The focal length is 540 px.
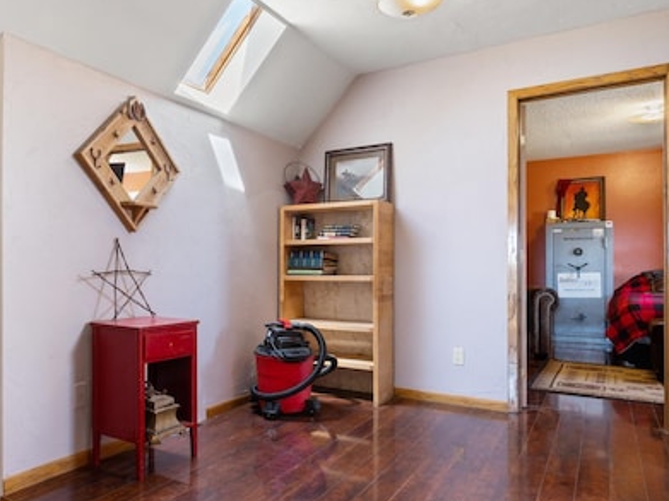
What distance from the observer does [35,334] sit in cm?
231

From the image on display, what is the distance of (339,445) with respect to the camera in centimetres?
300

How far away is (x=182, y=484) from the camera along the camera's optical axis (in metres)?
2.34

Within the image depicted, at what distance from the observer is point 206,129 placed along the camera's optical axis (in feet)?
11.7

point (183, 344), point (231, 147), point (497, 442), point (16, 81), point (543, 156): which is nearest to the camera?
point (16, 81)

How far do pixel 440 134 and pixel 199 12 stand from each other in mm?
1979

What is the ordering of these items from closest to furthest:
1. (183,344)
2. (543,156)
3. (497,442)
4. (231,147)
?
(183,344) → (497,442) → (231,147) → (543,156)

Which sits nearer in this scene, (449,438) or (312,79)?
(449,438)

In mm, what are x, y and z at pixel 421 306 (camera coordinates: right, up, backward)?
(628, -427, -4165)

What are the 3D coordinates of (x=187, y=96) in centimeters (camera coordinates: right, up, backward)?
(-92, 96, -333)

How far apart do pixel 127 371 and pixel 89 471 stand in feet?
1.78

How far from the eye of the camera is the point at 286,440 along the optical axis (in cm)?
304

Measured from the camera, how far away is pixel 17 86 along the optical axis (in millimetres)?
2276

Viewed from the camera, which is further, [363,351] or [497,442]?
[363,351]

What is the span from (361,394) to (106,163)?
2575mm

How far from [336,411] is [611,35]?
3.00m

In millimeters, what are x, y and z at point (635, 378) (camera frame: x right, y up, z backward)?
(2677, -1173, -5299)

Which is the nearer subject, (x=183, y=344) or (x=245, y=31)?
(x=183, y=344)

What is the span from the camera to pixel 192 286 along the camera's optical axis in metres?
3.36

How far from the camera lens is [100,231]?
268 cm

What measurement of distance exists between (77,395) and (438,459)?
1.86m

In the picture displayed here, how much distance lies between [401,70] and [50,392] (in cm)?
335

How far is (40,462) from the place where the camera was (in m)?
2.31
